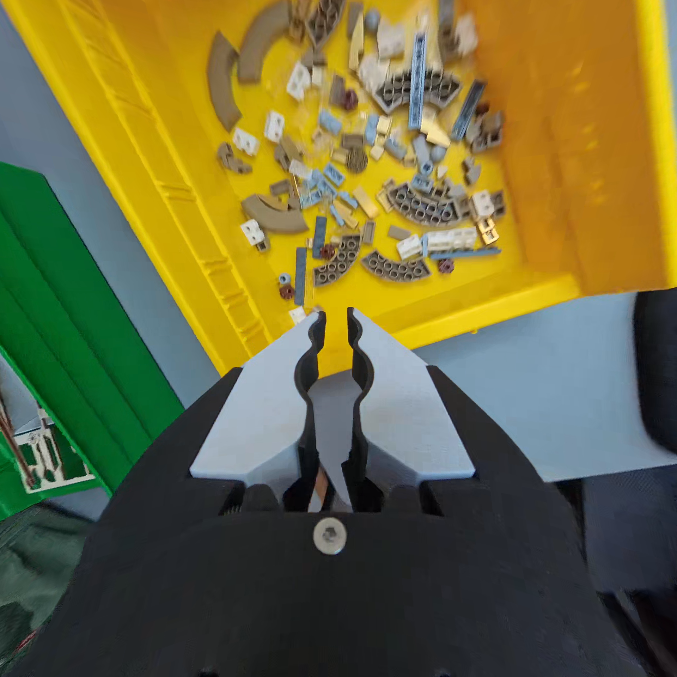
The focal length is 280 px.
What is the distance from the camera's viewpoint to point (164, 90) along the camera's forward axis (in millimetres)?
183

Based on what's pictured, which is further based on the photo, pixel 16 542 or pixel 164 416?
pixel 16 542

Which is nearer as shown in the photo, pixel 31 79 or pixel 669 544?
pixel 31 79

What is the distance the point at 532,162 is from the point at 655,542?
44.0 centimetres

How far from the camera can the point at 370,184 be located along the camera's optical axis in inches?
8.12

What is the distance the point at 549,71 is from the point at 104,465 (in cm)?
35.4

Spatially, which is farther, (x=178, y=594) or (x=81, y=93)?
(x=81, y=93)

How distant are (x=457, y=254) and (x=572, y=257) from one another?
0.217ft

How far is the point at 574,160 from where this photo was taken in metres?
0.13

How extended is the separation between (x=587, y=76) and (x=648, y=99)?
0.03 meters

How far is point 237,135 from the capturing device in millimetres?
202

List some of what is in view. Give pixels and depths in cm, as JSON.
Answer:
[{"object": "green bin", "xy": [73, 329], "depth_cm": 22.2}, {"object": "yellow bin", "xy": [146, 110], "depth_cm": 16.7}]

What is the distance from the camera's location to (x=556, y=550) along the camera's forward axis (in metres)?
0.05

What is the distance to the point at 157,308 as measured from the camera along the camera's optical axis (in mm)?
271

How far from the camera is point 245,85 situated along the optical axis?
198 millimetres

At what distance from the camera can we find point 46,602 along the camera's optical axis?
35.7cm

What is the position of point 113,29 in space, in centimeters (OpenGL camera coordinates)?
(-12.6, 17.3, -15.9)

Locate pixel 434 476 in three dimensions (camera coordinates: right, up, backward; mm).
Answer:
(21, -31, -63)
